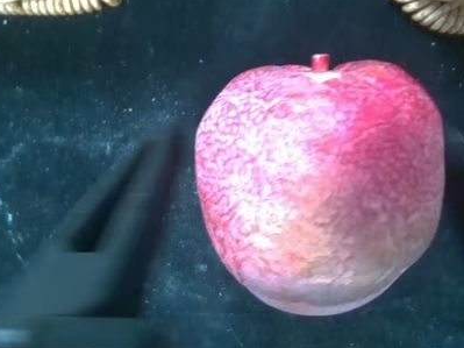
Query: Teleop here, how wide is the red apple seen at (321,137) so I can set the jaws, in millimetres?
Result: 63 mm
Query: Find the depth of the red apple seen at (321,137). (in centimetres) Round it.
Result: 8 cm
